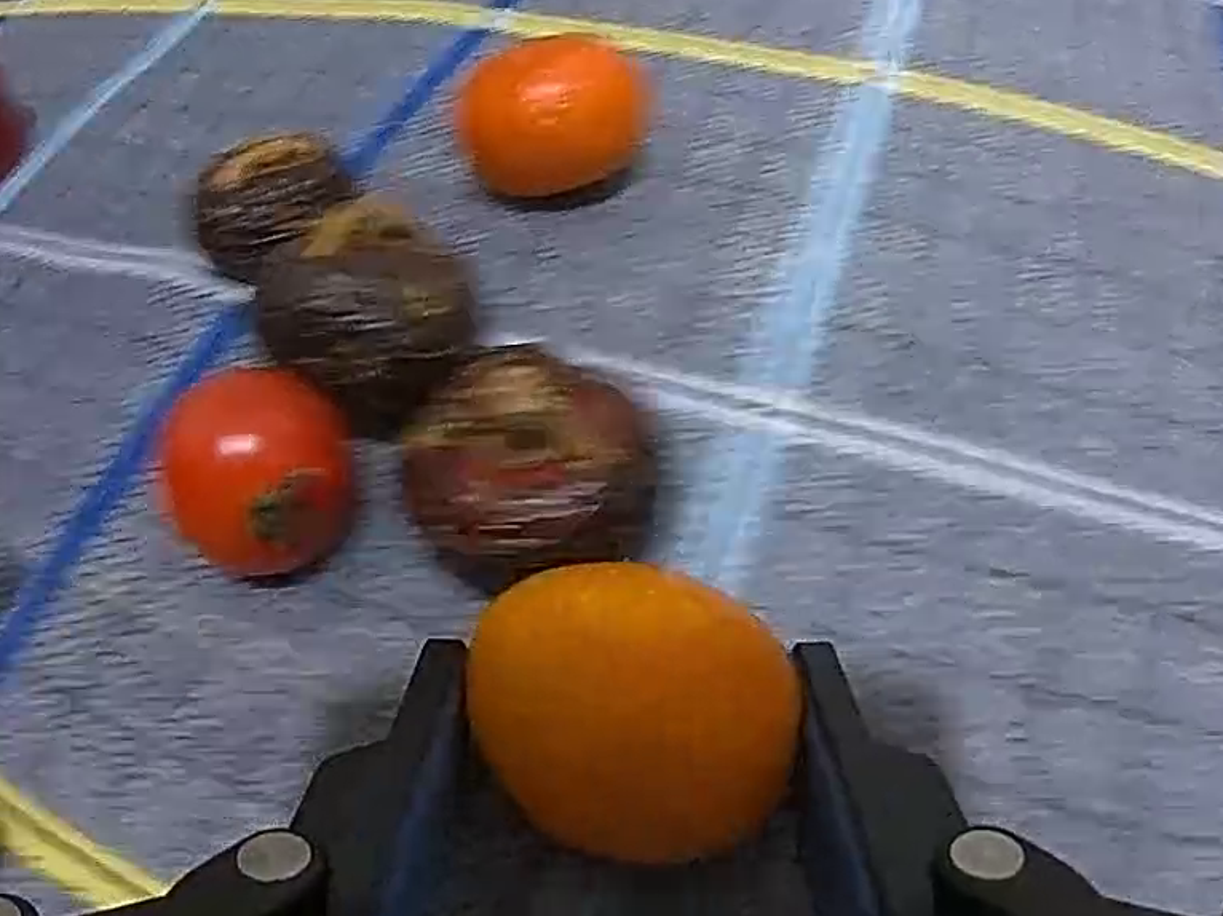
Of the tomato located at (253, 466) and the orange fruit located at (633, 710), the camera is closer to the orange fruit.
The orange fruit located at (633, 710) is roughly 3.6 cm across.
